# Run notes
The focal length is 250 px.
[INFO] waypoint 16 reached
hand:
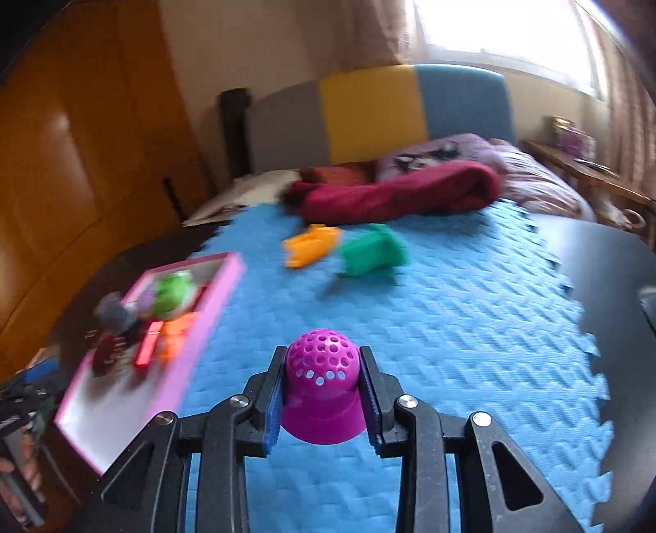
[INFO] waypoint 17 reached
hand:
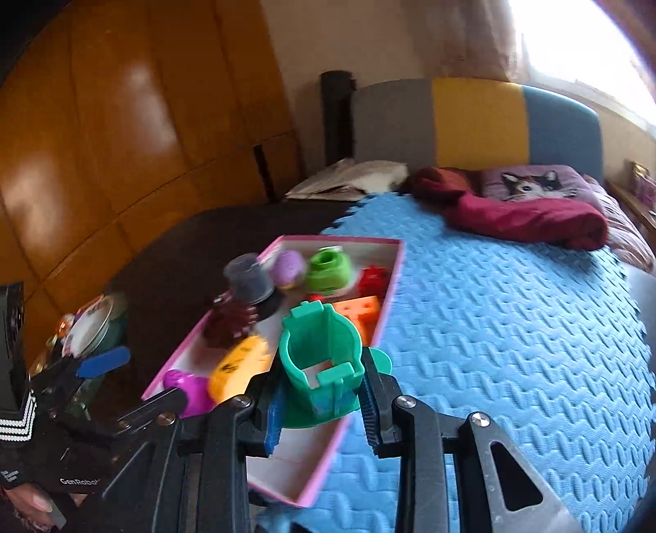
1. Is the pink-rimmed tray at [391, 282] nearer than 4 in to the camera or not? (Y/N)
N
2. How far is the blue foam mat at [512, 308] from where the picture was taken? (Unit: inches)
around 8.6 in
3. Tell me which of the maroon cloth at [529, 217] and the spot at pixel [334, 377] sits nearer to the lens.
the spot at pixel [334, 377]
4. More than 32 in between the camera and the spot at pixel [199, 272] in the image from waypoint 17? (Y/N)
N
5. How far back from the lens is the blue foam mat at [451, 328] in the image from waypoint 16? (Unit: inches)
around 7.5 in
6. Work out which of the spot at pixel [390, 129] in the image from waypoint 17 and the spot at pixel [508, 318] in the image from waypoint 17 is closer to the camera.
the spot at pixel [508, 318] in the image from waypoint 17
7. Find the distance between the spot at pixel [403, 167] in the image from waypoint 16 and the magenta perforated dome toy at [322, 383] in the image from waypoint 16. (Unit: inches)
around 28.9 in
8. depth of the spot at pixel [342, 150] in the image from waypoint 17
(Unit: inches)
around 42.8 in
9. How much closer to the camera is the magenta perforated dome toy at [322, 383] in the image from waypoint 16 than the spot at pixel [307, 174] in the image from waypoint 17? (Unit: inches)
56.0 in
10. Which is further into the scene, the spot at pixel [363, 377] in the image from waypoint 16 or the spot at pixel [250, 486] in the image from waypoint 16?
the spot at pixel [250, 486] in the image from waypoint 16
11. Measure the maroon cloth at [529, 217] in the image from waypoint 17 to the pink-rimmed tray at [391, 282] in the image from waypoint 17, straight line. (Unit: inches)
around 11.1 in
